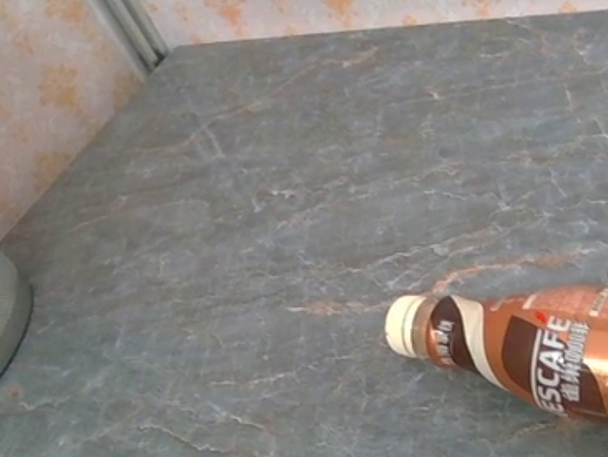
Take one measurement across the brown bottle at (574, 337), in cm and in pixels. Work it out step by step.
Actual size ≈ 5.4 cm
Edges: (561, 413), (583, 287)
Size in pixels = √((583 - 561)² + (413 - 287)²) = 128 px
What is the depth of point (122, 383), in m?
0.427
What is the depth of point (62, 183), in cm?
63.8
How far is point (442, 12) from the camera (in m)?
0.566
